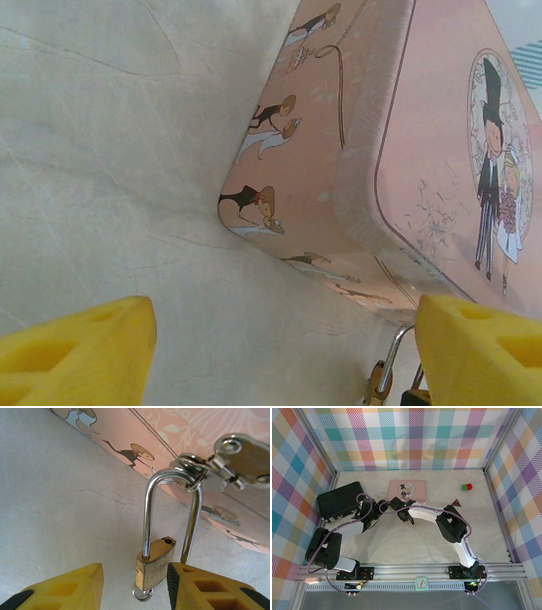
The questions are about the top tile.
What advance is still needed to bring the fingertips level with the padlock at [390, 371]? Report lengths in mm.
About 92 mm, forward only.
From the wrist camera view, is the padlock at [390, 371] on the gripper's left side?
no
